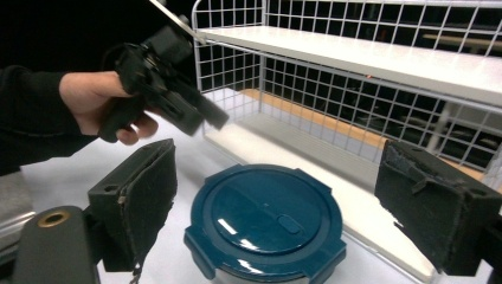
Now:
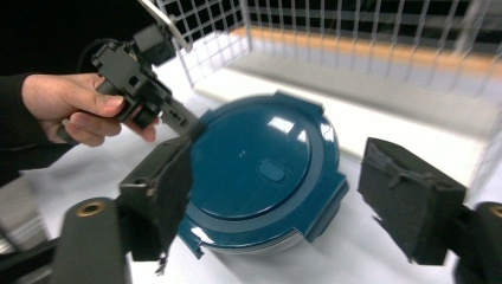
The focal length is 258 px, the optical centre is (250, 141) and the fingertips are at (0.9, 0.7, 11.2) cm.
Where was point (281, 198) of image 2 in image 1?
[294, 246]
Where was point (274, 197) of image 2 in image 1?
[288, 243]
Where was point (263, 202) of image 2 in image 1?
[279, 245]
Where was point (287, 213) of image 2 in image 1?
[297, 259]
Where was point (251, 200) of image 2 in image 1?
[268, 241]
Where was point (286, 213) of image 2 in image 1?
[297, 259]
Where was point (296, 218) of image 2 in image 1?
[305, 264]
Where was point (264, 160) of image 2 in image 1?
[283, 215]
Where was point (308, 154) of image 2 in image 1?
[318, 220]
